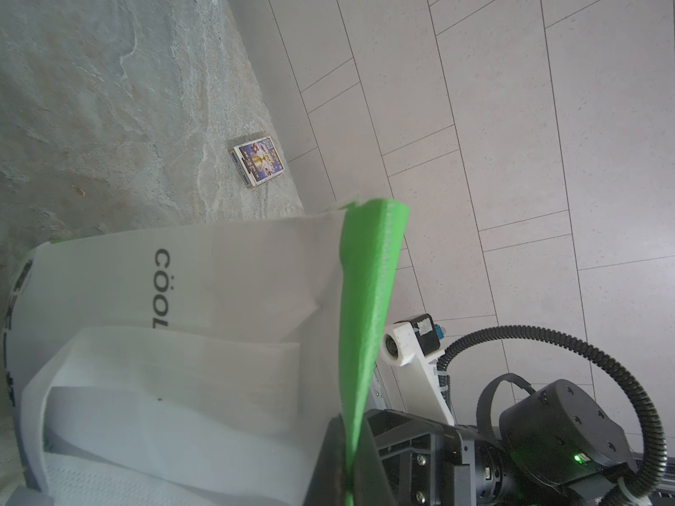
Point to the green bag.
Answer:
[217,271]

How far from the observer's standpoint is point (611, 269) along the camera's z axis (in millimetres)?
413

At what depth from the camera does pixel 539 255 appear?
451 mm

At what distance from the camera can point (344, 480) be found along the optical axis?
66mm

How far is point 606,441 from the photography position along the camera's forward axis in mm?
162

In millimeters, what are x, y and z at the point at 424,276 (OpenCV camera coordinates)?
(173, 45, 554)

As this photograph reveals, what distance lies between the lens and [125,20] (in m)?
0.356

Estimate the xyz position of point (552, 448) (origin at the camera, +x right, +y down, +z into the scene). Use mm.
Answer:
(135, 114, 167)

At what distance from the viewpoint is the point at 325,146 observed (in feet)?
1.840

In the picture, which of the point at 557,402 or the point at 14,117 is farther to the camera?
the point at 14,117

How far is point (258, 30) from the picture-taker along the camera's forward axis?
21.46 inches

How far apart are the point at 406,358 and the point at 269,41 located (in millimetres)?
575

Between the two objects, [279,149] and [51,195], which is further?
[279,149]

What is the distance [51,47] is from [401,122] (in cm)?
43.0

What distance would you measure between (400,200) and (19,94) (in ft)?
1.567

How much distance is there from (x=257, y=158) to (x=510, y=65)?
1.296ft

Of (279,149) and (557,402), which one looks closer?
(557,402)

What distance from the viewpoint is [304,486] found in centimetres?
11.2
